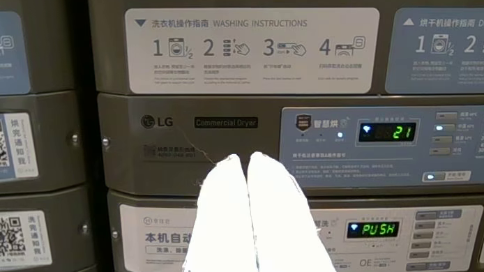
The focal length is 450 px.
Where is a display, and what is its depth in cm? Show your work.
Location: (375, 132)
Edges: (359, 132), (415, 131)
Size in the image = sqrt((415 - 359)^2 + (132 - 131)^2) = 56 px
True size ≈ 7.0 cm
Depth = focal length * true size / size in the image = 450 * 7.0 / 56 = 56.2 cm
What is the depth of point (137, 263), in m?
0.623
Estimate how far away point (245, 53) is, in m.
0.508
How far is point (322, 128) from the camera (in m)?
0.539
